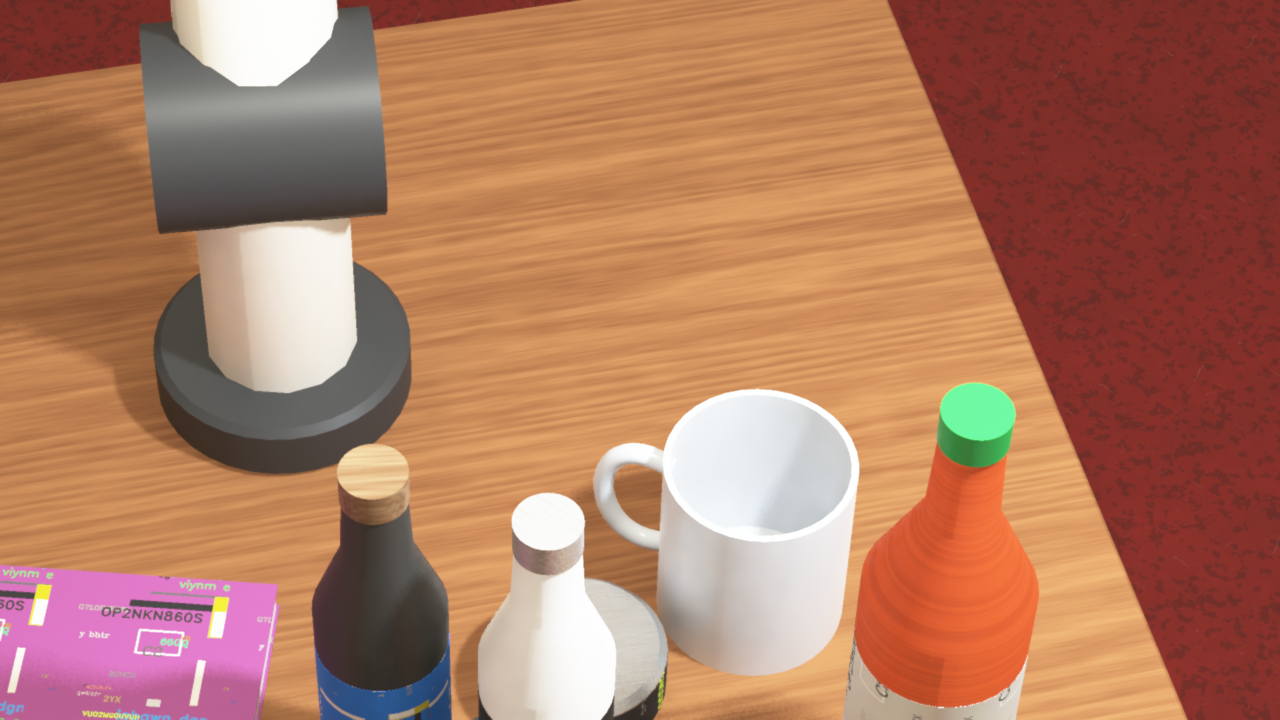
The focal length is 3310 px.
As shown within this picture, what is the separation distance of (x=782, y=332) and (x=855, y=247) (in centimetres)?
7.5

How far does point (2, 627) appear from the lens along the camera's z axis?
5.217ft

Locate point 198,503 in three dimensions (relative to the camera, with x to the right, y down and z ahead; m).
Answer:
(-0.222, 0.072, 1.665)

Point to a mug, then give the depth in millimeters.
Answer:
[754,491], 1639 millimeters

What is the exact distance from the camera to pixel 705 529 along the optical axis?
1.532 meters

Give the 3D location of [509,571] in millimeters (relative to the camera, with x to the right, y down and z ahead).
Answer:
(-65, 105, 1642)

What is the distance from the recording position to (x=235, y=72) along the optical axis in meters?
1.526

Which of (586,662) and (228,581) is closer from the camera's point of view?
(586,662)

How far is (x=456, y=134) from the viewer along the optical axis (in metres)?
1.841

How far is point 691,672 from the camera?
160.5 cm

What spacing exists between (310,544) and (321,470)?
48 millimetres

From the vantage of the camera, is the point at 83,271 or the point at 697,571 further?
the point at 83,271

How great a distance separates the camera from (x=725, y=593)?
1.559 meters

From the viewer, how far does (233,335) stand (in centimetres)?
164.5

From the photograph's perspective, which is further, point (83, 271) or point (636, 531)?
point (83, 271)

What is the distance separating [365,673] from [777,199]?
475mm

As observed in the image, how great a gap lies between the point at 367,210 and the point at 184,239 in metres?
0.246

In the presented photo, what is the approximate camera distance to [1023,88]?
9.305 ft
